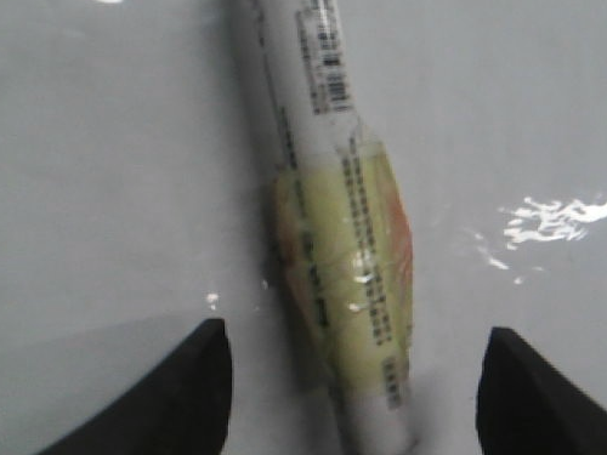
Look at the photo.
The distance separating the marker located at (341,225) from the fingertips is 2.9 cm.
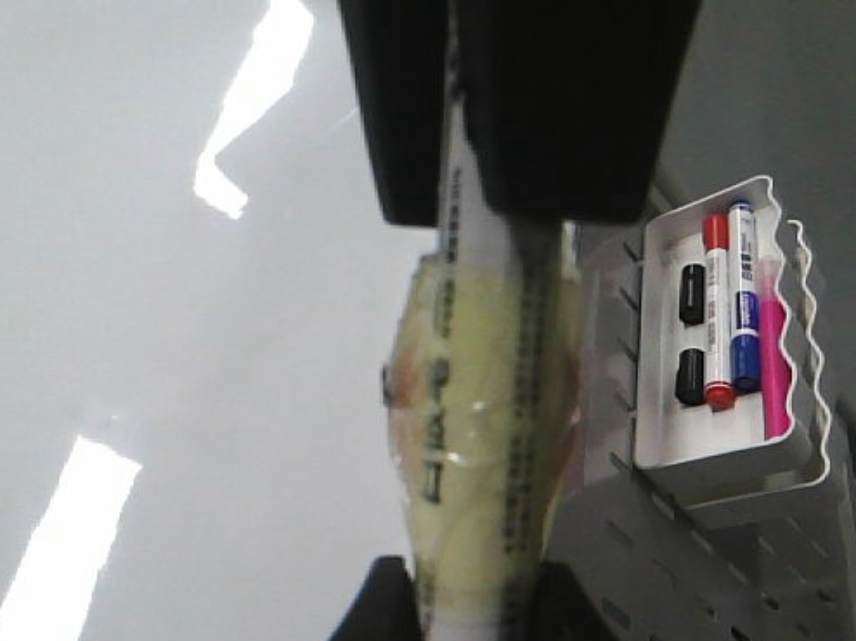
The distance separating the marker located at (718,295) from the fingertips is 42.9 cm.
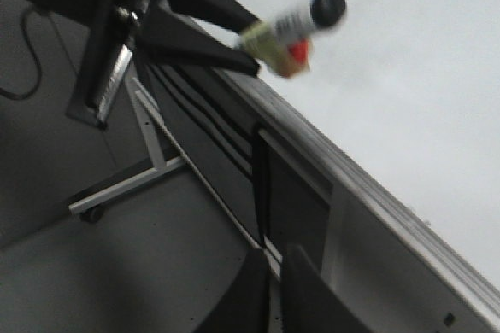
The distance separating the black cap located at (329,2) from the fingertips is 12.6 cm.
